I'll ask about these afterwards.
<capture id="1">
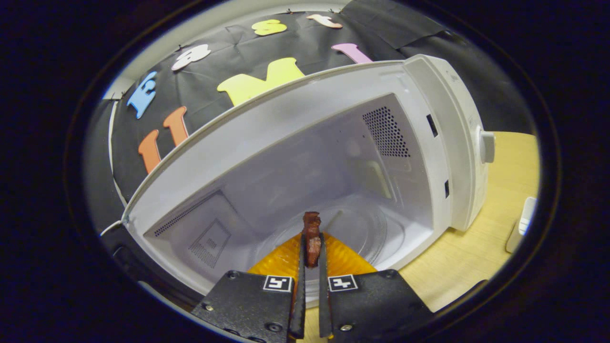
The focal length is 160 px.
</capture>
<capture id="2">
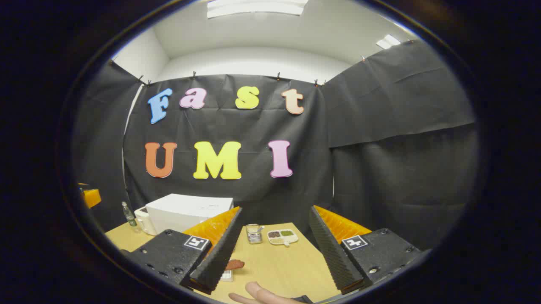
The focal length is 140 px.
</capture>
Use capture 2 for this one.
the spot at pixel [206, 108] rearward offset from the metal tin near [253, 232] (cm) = 32
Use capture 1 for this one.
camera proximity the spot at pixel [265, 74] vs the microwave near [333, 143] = microwave near [333, 143]
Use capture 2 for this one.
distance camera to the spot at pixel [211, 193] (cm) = 91
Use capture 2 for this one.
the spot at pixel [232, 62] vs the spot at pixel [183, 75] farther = spot at pixel [232, 62]
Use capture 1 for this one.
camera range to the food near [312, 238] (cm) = 12
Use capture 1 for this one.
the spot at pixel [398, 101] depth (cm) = 10
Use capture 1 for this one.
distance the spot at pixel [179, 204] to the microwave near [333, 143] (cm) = 28
